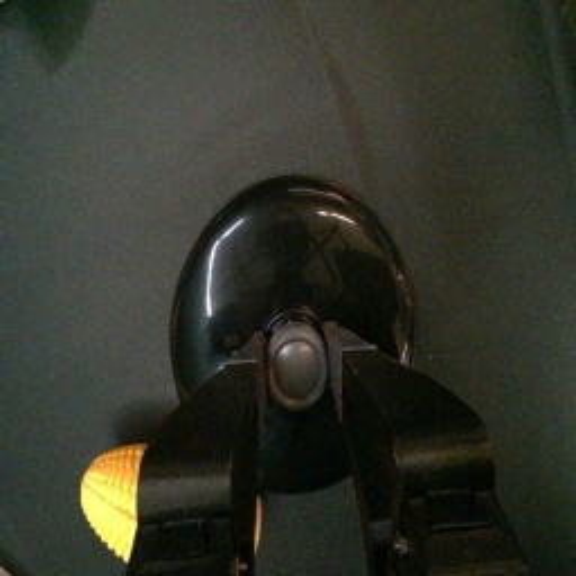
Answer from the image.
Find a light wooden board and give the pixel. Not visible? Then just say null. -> null
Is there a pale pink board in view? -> No.
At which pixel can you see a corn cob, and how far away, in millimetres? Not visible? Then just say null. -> (113, 502), 146 mm
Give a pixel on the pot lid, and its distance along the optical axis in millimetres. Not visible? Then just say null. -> (293, 259), 152 mm
